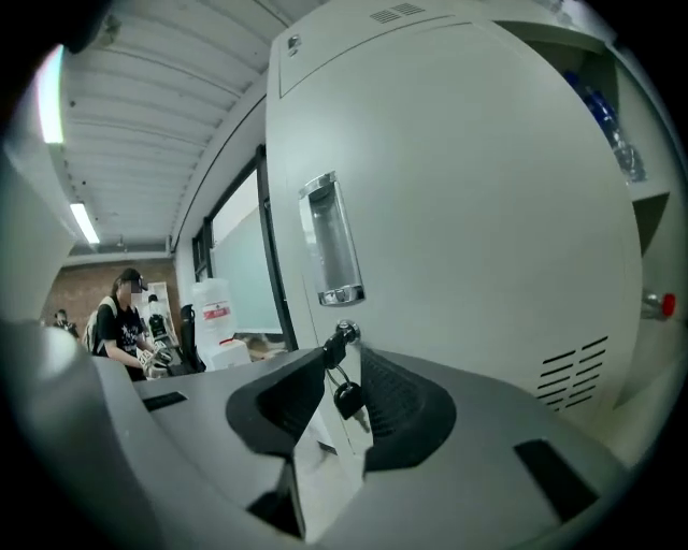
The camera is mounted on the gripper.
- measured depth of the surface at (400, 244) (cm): 10
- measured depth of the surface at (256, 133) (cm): 113
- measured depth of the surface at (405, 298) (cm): 11
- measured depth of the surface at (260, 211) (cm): 123
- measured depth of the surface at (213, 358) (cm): 82
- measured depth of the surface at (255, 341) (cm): 192
